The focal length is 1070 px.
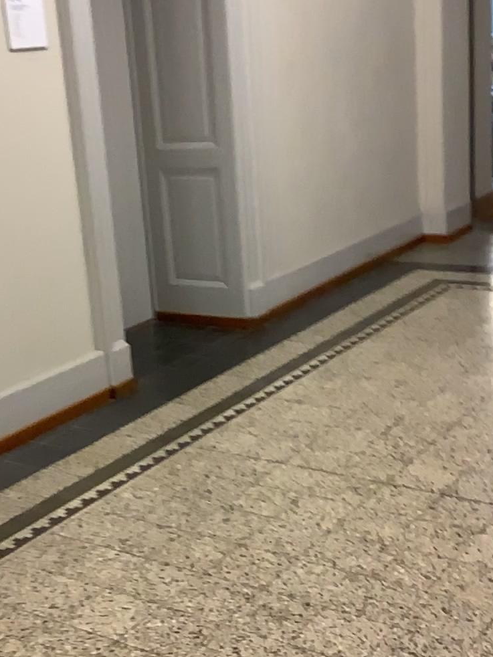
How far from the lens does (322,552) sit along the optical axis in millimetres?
3235

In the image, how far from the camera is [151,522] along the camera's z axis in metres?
3.49

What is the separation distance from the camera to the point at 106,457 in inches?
159

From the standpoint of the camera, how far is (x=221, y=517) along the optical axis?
11.5 ft

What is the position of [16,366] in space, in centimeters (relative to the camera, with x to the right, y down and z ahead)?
(-93, 15, 429)

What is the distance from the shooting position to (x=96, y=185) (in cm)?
459

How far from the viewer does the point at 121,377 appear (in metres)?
4.82

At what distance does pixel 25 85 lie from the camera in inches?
165

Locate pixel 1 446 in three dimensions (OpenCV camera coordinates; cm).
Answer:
(-97, 47, 419)

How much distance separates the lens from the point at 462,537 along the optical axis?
10.7 feet

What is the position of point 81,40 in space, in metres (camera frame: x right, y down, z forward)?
(-0.69, -1.19, 4.40)

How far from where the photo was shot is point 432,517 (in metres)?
3.42
